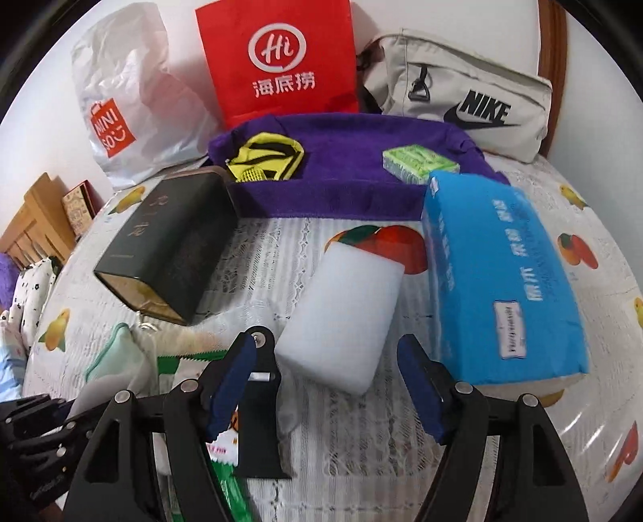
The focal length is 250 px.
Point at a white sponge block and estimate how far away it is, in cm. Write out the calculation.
Pixel: (333, 337)
Edges: (299, 301), (387, 332)
Apparent size = sqrt((387 - 299)^2 + (332 - 301)^2) = 93 px
Actual size: about 4.9 cm
Depth = focal length * actual size / apparent size = 250 * 4.9 / 93 = 13.2 cm
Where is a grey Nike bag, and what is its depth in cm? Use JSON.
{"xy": [418, 75], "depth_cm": 26.1}
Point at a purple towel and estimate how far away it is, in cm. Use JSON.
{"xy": [322, 184], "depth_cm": 19.4}
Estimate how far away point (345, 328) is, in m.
0.123
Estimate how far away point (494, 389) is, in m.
0.075
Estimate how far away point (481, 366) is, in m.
0.079
